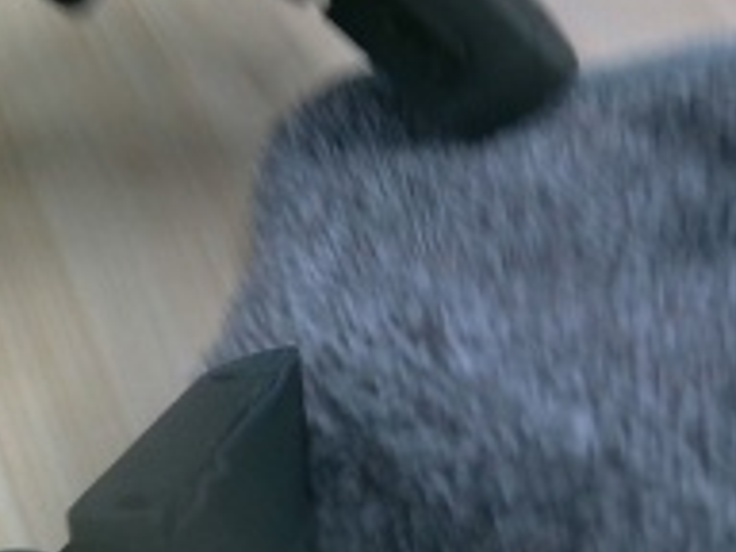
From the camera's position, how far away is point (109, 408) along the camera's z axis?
0.162m

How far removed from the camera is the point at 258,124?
19.8 centimetres

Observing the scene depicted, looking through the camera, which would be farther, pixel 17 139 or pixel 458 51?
pixel 17 139

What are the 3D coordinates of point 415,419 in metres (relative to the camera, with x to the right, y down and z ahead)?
(0.005, 0.016, 0.092)

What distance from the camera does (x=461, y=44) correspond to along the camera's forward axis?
13.2cm

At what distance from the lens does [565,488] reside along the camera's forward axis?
8.3 centimetres

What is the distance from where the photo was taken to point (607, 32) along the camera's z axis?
0.197 metres

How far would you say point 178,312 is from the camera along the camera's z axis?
172 mm

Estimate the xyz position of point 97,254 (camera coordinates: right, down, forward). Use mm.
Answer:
(-54, -4, 184)

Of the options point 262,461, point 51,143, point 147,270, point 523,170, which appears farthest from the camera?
point 51,143

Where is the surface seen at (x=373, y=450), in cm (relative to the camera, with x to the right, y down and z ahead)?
(0.1, 1.9, 9.3)

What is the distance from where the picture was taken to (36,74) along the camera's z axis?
0.221m

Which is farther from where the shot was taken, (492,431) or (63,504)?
(63,504)

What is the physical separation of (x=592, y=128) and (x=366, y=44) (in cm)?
3.8

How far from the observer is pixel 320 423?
0.097 m

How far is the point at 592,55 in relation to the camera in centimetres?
19.4

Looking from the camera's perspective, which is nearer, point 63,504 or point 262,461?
point 262,461

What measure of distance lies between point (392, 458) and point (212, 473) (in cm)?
2.5

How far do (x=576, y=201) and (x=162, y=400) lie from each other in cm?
8.8

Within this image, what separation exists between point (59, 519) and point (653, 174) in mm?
115

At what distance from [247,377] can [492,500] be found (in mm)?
29

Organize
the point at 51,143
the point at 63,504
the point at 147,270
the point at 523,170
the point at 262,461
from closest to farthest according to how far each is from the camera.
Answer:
the point at 262,461, the point at 523,170, the point at 63,504, the point at 147,270, the point at 51,143

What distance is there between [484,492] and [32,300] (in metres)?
0.124
